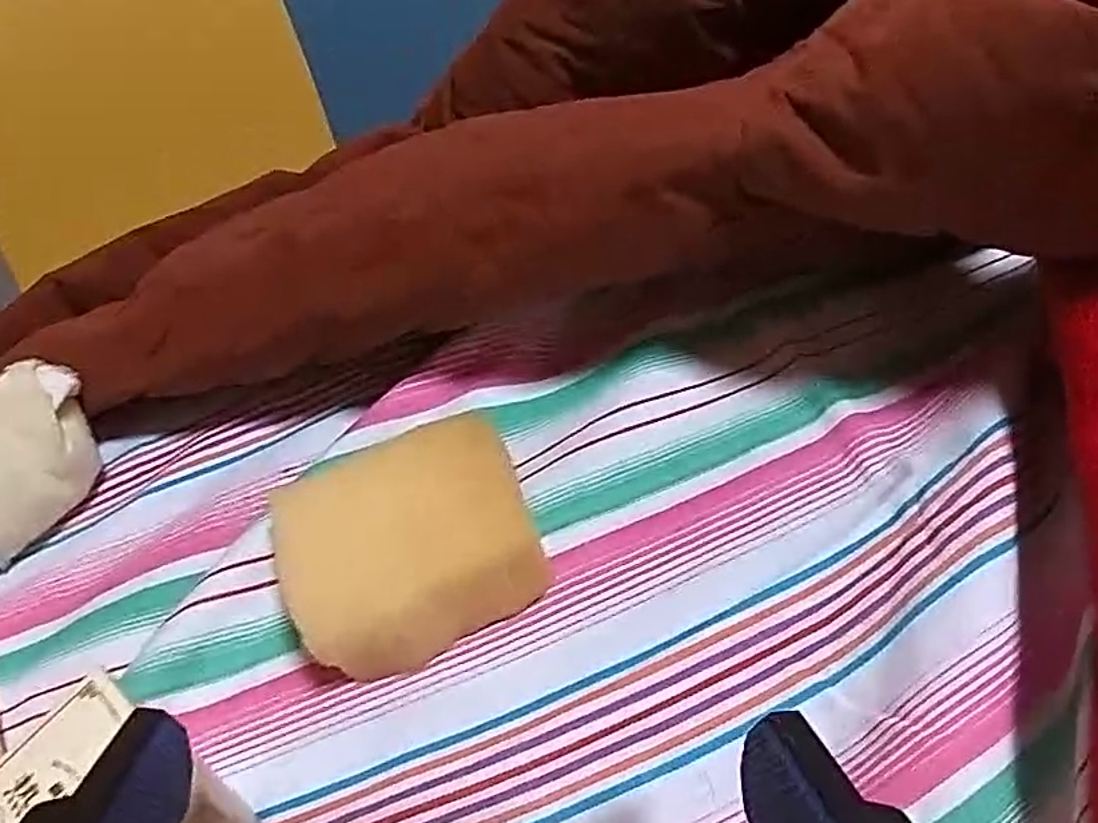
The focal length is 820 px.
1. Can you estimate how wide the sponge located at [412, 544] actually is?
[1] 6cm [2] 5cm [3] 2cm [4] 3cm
[1] 6cm
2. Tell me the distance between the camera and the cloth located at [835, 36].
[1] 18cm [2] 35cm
[1] 18cm
